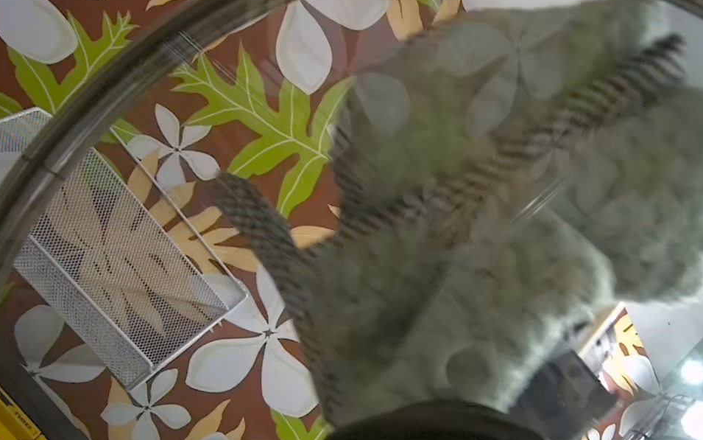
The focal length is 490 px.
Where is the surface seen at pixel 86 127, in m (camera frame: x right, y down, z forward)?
(-0.074, -0.023, 0.167)

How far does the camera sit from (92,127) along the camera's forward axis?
0.167 m

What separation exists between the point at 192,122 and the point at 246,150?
0.230ft

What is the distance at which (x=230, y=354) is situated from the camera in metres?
0.686

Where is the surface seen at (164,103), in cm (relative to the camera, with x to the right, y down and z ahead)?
(-22.6, -13.0, 71.5)

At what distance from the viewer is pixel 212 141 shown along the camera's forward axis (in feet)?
2.354

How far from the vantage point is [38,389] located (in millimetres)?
616

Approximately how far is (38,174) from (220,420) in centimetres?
58.0

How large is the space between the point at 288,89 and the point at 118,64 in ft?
1.935

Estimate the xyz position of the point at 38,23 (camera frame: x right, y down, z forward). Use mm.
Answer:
(-356, -208, 708)

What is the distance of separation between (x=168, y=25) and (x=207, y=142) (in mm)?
568

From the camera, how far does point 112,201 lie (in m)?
0.691

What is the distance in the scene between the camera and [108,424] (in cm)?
65.8

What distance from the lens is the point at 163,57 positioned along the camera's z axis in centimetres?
16.6

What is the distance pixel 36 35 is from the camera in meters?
0.706

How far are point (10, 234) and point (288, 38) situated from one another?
633 mm

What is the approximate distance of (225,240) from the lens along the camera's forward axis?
70.3cm
